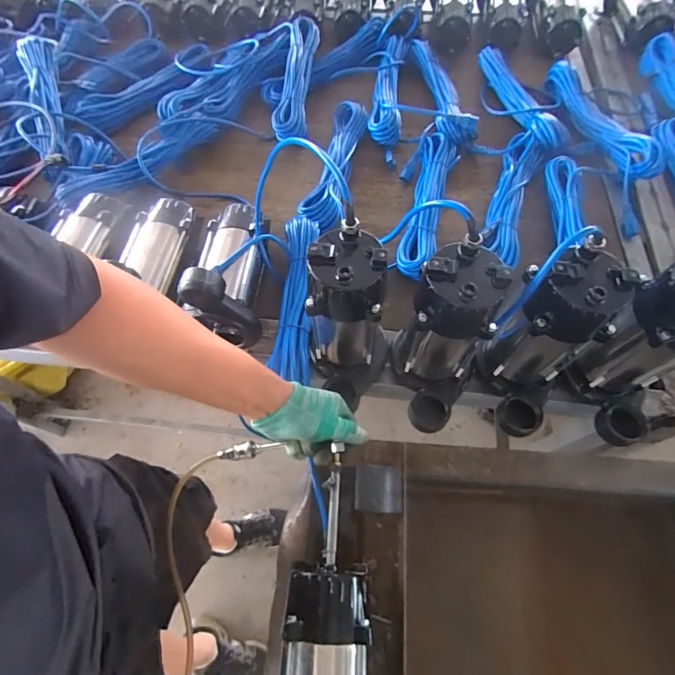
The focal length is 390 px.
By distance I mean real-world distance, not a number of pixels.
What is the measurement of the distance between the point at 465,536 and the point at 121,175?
0.949 meters

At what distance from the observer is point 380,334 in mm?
601

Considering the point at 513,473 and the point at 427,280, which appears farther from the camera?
the point at 513,473

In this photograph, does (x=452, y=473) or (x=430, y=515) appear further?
(x=430, y=515)

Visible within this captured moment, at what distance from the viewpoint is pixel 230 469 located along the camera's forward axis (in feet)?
4.249

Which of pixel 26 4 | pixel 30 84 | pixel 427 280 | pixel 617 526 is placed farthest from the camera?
pixel 26 4

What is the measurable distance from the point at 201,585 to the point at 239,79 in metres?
1.336

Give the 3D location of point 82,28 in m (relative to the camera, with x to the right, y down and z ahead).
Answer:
(-0.633, -0.767, 0.969)

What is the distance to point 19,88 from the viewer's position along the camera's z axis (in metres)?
0.853

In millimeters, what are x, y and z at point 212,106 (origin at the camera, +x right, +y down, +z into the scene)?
(-274, -509, 860)

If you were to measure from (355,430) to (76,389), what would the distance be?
1.281m

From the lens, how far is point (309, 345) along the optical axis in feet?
1.960

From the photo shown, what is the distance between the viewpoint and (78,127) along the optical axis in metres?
0.829

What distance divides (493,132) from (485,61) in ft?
0.583

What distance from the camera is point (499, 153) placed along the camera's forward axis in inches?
30.78

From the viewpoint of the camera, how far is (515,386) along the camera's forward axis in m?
0.566

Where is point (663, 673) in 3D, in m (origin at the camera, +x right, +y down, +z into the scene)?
(0.445, 0.457, 0.532)

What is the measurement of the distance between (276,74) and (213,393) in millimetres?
806

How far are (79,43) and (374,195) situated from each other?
2.908 feet

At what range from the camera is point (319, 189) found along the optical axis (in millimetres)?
731

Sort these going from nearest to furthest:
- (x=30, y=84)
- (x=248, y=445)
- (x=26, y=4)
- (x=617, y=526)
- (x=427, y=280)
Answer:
(x=427, y=280) → (x=248, y=445) → (x=617, y=526) → (x=30, y=84) → (x=26, y=4)

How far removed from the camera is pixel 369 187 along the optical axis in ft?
2.615

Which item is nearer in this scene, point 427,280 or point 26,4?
point 427,280
